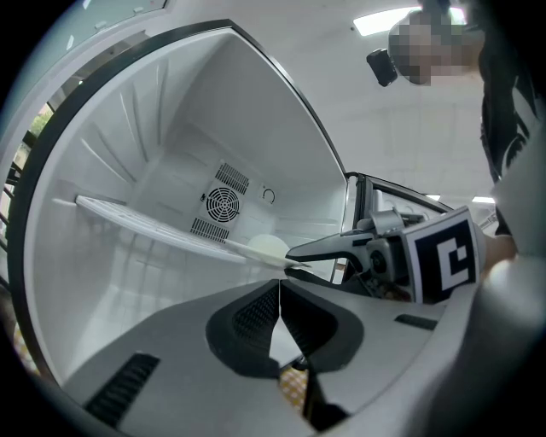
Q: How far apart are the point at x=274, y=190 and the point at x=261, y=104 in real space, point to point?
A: That's roughly 25.2 centimetres.
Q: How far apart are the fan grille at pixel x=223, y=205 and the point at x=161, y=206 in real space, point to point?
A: That's roughly 13.2 centimetres.
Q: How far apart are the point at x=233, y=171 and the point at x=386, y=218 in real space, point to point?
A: That's roughly 31.4 centimetres.
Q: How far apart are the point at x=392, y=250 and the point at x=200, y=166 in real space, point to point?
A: That's roughly 32.7 centimetres.
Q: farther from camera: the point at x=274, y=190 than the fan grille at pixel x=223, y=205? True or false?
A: True
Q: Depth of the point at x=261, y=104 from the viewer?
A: Around 16.7 centimetres.
